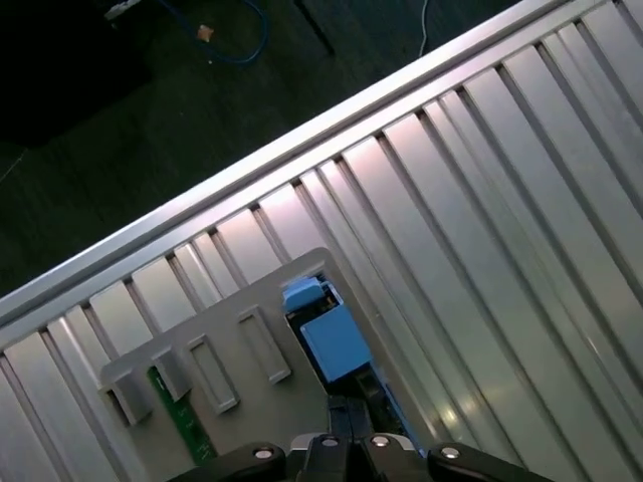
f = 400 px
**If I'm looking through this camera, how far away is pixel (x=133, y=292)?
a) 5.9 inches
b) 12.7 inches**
b

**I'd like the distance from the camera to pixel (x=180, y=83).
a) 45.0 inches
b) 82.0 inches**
a

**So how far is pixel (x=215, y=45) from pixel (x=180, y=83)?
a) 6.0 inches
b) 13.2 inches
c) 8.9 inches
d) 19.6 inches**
a

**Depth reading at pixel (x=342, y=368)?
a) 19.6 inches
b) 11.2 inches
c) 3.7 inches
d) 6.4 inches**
d

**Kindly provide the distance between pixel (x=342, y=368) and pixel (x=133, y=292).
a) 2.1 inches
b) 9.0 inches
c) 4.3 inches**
b

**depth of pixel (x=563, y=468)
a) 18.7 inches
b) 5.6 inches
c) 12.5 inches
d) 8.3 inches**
c

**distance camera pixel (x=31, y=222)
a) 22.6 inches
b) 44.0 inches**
b

